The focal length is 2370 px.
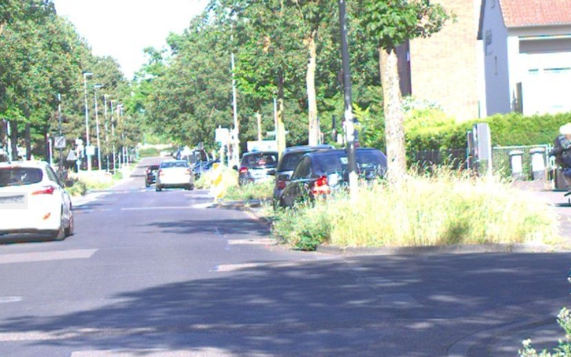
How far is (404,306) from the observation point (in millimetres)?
21388

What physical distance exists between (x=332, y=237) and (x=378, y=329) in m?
15.1

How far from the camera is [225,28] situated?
73.5 meters

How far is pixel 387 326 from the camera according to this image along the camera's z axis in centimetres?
1941

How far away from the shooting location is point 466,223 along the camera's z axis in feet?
104

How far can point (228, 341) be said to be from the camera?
60.3 feet

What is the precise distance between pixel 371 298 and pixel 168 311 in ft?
7.04

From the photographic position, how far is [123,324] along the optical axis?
20.3 meters

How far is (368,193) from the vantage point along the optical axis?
37.6m

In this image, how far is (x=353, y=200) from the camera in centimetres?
3668

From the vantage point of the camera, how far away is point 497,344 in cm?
1819

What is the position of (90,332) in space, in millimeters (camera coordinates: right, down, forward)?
(-1611, 1262, 19548)

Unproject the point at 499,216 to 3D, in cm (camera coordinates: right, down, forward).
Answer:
(281, 50, 3140)

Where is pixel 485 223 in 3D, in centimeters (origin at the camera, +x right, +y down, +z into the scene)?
(264, 59, 3143)
